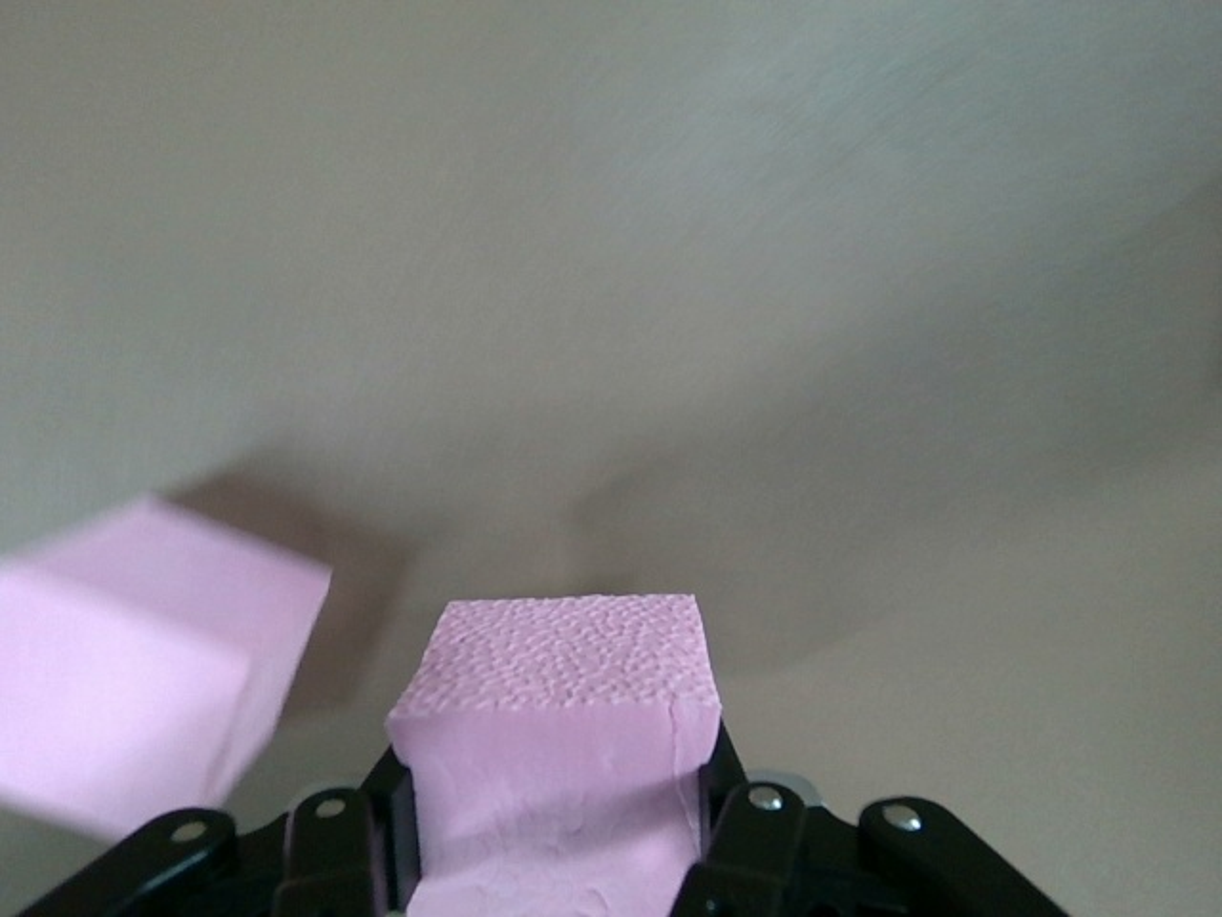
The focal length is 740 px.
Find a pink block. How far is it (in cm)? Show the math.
Pixel: (155, 625)
Edge pixels: (69, 824), (188, 513)
Size in pixels = √((188 - 69)² + (824 - 513)²) = 333 px
Real size ≈ 8.8 cm
Depth = focal length · real size / size in pixels = 740 · 8.8 / 333 = 19.6 cm
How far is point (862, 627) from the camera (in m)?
0.246
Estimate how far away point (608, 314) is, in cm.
22.3
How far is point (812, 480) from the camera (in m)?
0.235
